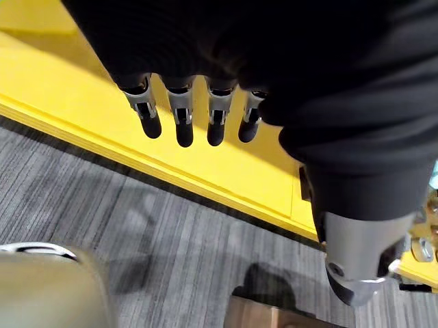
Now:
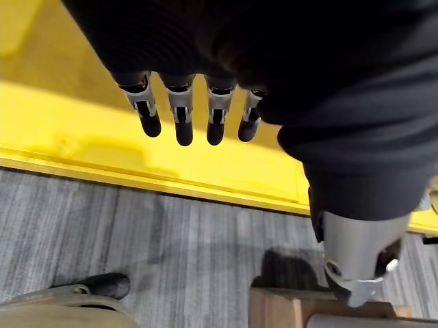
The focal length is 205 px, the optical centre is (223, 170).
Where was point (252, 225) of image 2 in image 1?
[243, 236]
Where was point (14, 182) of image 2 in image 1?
[30, 149]
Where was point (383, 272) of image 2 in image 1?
on the gripper
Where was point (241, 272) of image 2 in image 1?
[224, 279]
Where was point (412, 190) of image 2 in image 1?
on the gripper
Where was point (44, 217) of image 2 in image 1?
[51, 187]
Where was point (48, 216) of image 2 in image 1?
[54, 187]
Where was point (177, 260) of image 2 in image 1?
[166, 255]
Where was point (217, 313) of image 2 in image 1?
[195, 315]
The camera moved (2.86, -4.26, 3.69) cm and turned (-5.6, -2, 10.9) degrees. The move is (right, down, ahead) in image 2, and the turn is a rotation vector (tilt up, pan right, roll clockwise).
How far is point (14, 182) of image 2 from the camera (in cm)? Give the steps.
Match in image 1: (30, 149)
Lens distortion: small
With the camera's turn undone = (30, 149) rotated by (5.6, 2, -10.9) degrees = (40, 165)
Disparity in x = 40 - 14 = 26 px
Pixels from centre = 40 - 223 = -183 px
Depth = (focal length · move right - pixels from centre · move ahead) / disparity = (205 · 2.86 - (-183) · 3.69) / 26 = (586.3 - (-675.27)) / 26 = 1261.57 / 26 = 48.5 cm
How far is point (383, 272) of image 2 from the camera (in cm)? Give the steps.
Match in image 1: it moves with the camera, so can't triangulate
Depth ≈ 10.9 cm
